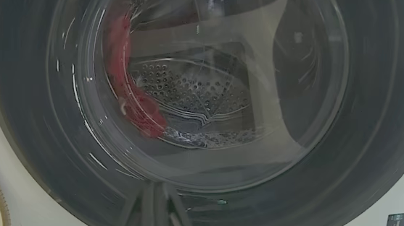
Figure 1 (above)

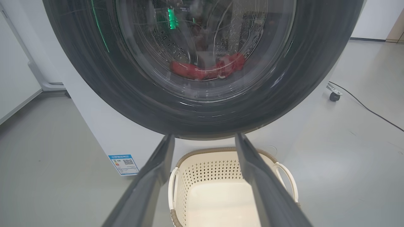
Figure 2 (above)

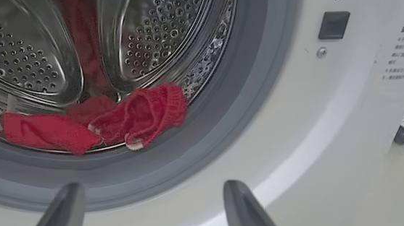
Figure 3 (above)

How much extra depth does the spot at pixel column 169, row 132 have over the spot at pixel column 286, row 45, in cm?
4.7

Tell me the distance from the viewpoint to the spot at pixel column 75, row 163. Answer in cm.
31.9

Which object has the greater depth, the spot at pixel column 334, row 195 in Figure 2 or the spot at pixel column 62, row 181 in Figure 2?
spot at pixel column 334, row 195 in Figure 2

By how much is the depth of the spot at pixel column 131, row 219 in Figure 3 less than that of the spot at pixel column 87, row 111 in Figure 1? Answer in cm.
9.2

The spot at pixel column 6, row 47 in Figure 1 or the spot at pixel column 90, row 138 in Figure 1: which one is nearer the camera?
spot at pixel column 6, row 47 in Figure 1

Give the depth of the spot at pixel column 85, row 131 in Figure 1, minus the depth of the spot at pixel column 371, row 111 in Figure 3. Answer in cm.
9.8

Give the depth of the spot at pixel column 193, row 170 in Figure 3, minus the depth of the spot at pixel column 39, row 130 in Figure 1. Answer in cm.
-5.5

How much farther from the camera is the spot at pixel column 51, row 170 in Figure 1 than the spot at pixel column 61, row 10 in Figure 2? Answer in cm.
22.2

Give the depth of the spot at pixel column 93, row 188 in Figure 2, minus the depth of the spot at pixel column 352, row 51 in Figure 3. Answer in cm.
10.7

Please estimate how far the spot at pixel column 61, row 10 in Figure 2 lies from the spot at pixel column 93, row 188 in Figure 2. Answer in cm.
42.8

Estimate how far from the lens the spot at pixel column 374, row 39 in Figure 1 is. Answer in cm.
37.4

